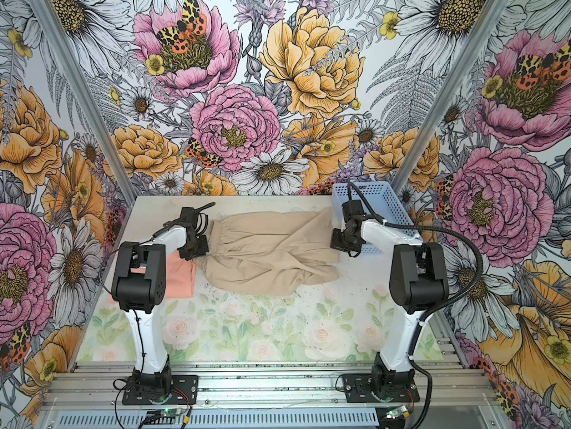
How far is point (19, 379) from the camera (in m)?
0.660
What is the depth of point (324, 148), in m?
1.086
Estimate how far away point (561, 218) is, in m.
0.591
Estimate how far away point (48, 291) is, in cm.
75.9
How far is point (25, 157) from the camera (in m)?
0.678
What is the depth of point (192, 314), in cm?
89.6
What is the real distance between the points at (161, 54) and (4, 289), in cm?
75.7
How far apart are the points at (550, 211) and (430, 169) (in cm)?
43.6
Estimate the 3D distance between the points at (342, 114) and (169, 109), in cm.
62.1
